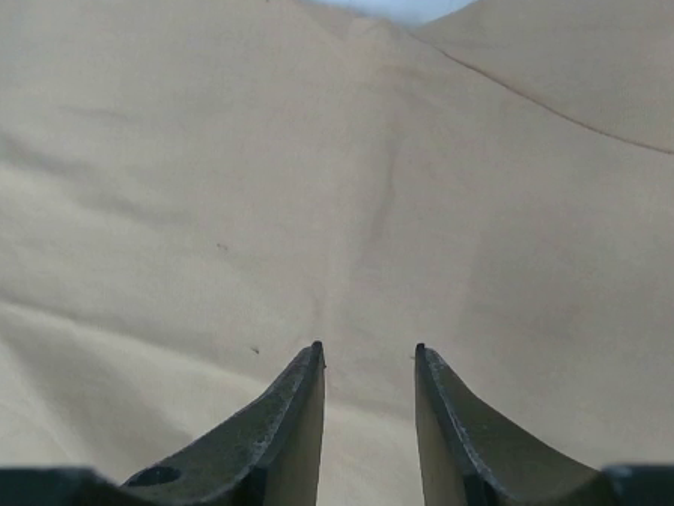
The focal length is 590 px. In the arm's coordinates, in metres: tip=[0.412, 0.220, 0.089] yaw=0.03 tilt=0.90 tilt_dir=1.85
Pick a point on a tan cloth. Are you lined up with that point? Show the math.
Tan cloth: at (584, 187)
Where the gripper would land, going straight down: (426, 335)
Offset right in the image: about 0.055 m
Offset up in the image: about 0.051 m
Image right, in the arm's axes = (cos(yaw), sin(yaw)) = (cos(0.03), sin(0.03)) = (1.000, 0.030)
Image up, in the arm's axes = (-sin(yaw), cos(yaw)) = (-0.030, 1.000)
Move = offset right * image right + offset up * image up = 0.055 * (1.000, 0.030) + 0.051 * (-0.030, 1.000) = (0.053, 0.053) m
New position = tip + move = (0.412, 0.220) + (0.053, 0.053) = (0.465, 0.273) m
Length of the move = sqrt(0.053^2 + 0.053^2) = 0.075 m
Lined up (within 0.02 m)? 0.075 >= 0.02, so no
